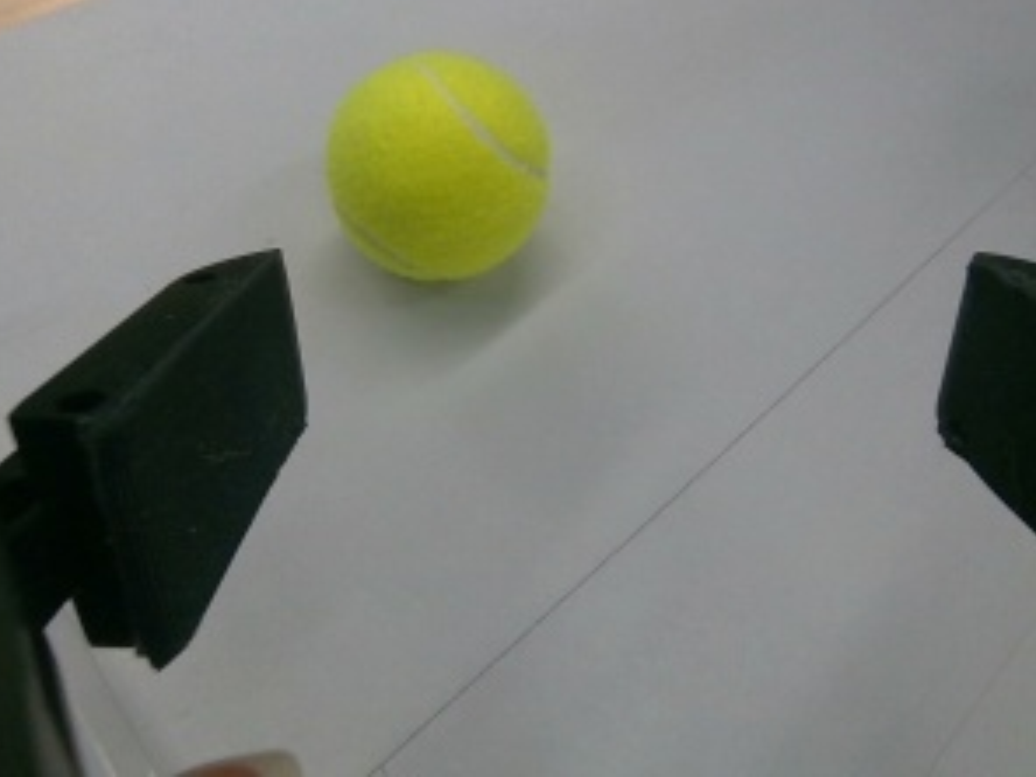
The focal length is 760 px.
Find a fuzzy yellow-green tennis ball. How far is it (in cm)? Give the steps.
Location: (435, 138)
Edge pixels: (437, 54), (437, 278)
Span in pixels = 278 - 54 = 224 px
Physical span ≈ 6.2 cm
Depth = focal length * physical span / span in pixels = 760 * 6.2 / 224 = 21.0 cm
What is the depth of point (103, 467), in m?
0.063
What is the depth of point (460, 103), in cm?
20.1
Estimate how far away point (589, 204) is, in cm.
26.7
